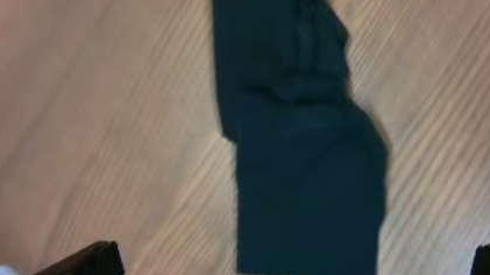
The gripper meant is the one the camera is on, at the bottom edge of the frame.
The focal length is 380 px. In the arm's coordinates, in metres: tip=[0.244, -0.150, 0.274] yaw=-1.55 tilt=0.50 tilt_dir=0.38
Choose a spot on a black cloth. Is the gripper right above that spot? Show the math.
Black cloth: pixel (300, 131)
Where the gripper would land: (350, 169)
Offset right in the picture: about -0.051 m
Offset up in the picture: about 0.037 m
Picture right, in the arm's axes = (cos(yaw), sin(yaw)) = (cos(-1.55), sin(-1.55)) = (0.021, -1.000)
Picture up, in the arm's axes = (-sin(yaw), cos(yaw)) = (1.000, 0.021)
Move = offset right * picture right + offset up * picture up = -0.051 * (0.021, -1.000) + 0.037 * (1.000, 0.021) = (0.036, 0.052) m
New position = tip + move = (0.244, -0.150) + (0.036, 0.052) = (0.280, -0.098) m
Distance to move = sqrt(0.036^2 + 0.052^2) = 0.063 m
Lined up (within 0.02 m)? 0.063 >= 0.02, so no
